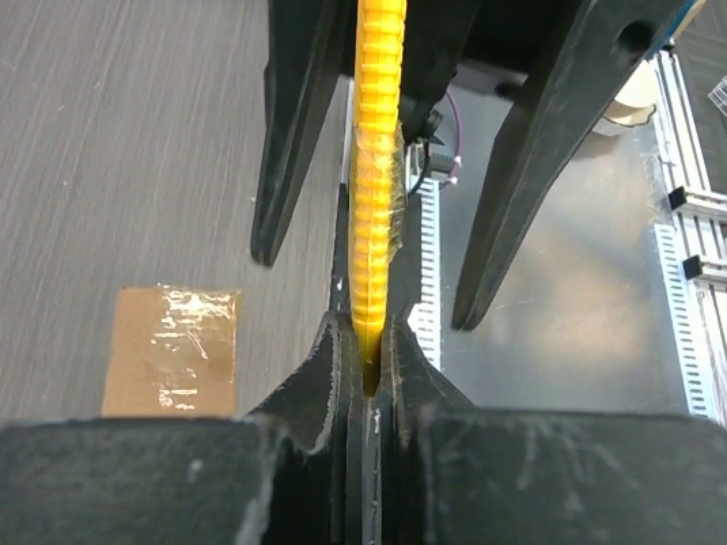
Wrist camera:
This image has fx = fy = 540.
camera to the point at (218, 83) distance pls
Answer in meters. ~0.658m
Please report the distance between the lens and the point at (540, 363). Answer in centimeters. ~63.0cm
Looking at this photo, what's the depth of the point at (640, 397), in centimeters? ~64.8cm
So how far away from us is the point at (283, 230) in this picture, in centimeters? ~14.6cm
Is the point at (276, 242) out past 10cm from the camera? Yes
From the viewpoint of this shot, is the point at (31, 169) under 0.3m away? No
